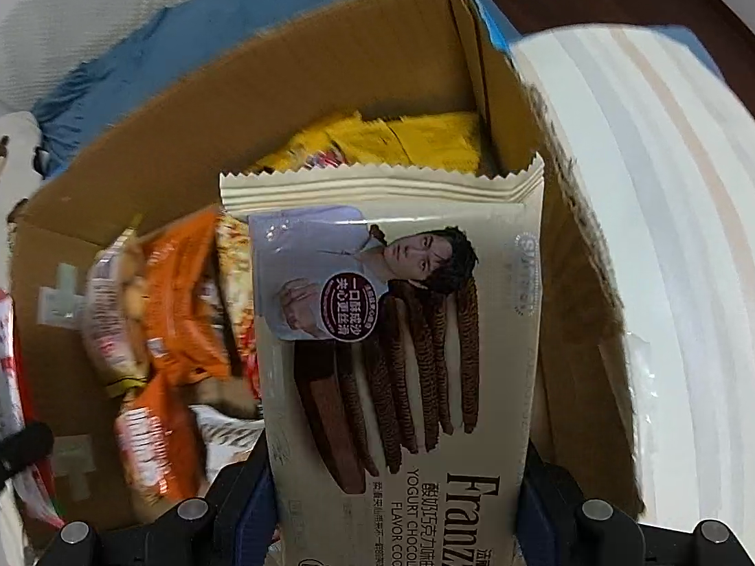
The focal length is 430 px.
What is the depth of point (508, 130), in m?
0.151
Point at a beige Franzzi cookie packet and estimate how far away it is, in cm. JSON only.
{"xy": [398, 282], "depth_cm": 8.0}
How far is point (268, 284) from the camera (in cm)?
8.2
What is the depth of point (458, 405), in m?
0.084
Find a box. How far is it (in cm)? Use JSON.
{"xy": [409, 47], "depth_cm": 17.1}
